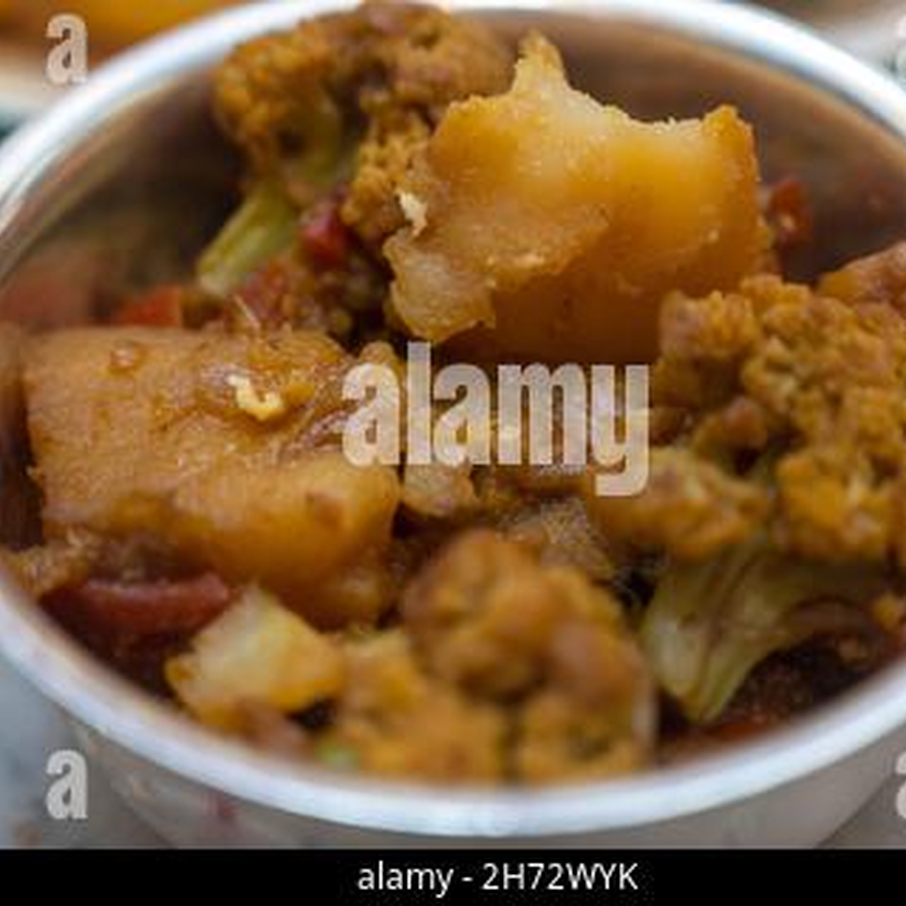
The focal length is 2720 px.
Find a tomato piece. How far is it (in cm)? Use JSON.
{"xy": [140, 618], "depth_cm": 22.7}
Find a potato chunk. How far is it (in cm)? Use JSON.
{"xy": [570, 222], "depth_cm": 23.1}
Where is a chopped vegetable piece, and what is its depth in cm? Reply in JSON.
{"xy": [256, 663], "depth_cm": 21.6}
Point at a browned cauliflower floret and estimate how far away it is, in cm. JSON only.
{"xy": [859, 428], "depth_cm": 21.7}
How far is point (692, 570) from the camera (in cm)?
22.2
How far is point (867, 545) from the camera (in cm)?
21.4
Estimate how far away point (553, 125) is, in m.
0.23
